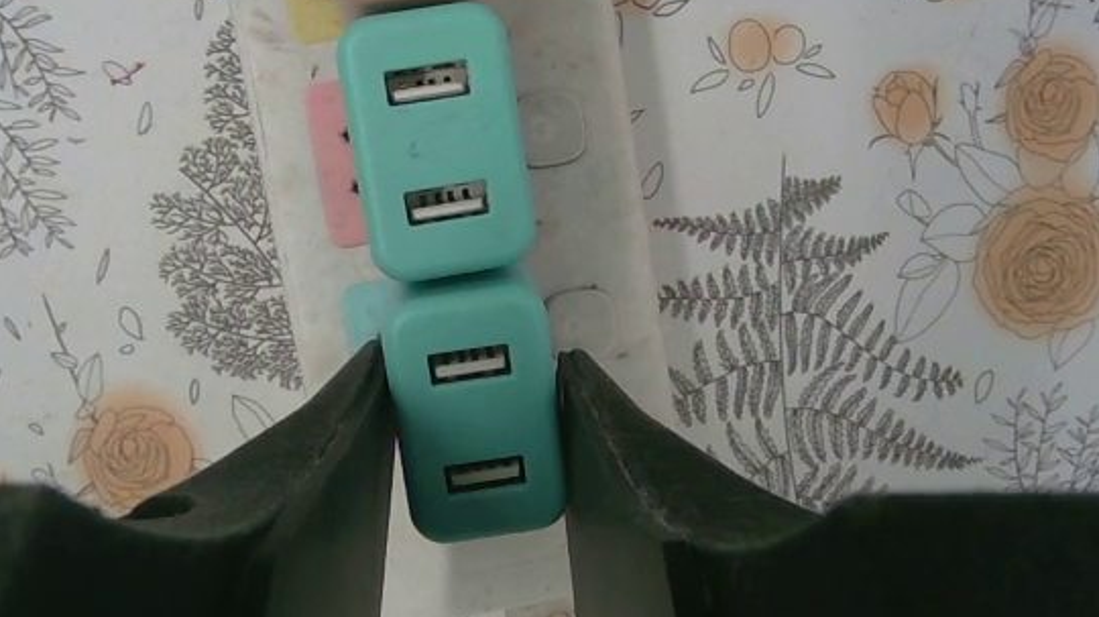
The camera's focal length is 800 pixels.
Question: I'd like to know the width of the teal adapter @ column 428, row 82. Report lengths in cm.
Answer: 2.6 centimeters.

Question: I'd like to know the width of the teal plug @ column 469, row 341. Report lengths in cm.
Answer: 2.5 centimeters.

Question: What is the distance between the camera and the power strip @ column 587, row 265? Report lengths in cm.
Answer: 17.0 centimeters.

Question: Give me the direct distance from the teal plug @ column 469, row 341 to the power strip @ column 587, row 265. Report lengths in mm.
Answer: 53 millimeters.

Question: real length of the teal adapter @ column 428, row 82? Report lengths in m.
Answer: 0.040 meters.

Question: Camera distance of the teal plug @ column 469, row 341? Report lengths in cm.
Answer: 12.5 centimeters.

